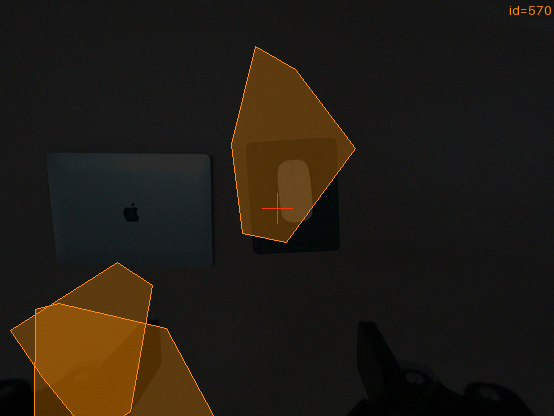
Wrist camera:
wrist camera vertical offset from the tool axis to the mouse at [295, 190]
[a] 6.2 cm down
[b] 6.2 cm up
b
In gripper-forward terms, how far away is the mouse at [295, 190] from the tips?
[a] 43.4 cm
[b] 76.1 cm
a
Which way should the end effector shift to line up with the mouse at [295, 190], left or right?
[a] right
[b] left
a
